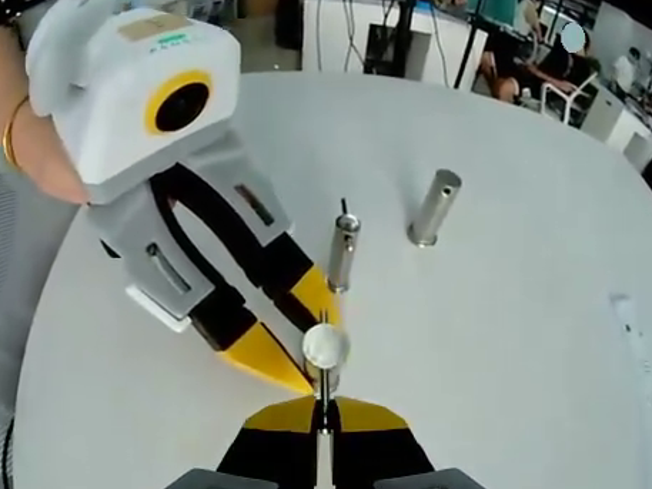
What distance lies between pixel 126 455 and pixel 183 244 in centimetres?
14.1

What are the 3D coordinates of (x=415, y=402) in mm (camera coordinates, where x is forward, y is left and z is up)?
(160, -56, -95)

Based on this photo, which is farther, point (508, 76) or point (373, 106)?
point (508, 76)

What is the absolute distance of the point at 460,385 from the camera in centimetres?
16.8

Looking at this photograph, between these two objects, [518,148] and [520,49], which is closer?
[518,148]

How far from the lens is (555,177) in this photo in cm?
34.2

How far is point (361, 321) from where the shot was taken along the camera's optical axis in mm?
192

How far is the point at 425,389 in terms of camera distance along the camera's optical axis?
166 millimetres

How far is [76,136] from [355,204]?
8.60 inches

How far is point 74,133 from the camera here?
0.065 meters

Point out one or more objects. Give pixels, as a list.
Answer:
- thin cotter pin (323, 381)

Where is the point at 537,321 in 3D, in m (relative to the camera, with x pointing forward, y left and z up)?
(0.199, -0.175, -0.060)

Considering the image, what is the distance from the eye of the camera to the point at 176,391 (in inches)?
5.97

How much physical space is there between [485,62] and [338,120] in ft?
6.843

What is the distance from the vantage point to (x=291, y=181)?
27.2 centimetres

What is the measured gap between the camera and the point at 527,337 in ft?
0.625

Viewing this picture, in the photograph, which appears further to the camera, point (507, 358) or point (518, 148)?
point (518, 148)

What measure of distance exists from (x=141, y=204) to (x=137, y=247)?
1.9 centimetres
